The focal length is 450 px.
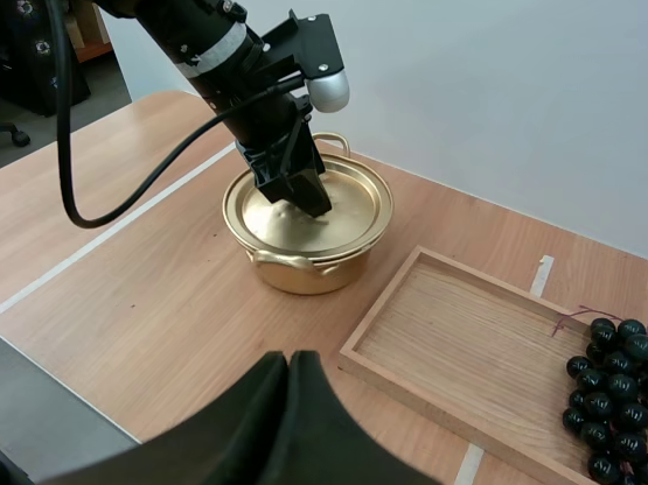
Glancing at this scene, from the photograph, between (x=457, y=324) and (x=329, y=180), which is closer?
(x=457, y=324)

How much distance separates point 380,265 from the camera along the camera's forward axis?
19.60 inches

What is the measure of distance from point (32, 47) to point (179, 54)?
81.65 inches

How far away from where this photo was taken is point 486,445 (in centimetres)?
34.8

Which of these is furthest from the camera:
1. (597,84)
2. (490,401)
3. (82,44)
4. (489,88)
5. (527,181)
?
(82,44)

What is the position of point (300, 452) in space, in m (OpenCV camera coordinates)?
(-0.003, 0.030, 0.064)

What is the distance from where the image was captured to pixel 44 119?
6.831 ft

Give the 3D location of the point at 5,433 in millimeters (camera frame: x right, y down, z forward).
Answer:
(-733, 440, 1055)

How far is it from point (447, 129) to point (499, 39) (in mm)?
122

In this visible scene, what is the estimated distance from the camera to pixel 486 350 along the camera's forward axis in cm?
41.0

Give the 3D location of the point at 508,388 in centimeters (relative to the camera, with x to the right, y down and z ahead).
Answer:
(16.0, 12.7, 38.2)

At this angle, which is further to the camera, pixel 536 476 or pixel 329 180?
pixel 329 180

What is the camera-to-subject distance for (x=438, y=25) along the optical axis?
48.0 centimetres

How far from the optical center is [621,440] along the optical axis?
0.309 m

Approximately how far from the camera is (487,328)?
0.427 metres

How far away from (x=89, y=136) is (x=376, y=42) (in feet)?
1.440

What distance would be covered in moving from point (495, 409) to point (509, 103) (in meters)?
0.323

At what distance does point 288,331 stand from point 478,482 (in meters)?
0.205

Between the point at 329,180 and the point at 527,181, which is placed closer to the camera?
the point at 329,180

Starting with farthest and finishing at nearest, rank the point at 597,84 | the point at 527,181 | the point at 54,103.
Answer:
the point at 54,103 > the point at 527,181 > the point at 597,84

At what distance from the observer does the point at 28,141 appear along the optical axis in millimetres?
1930

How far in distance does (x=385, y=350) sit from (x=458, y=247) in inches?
6.85

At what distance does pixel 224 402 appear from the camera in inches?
3.32
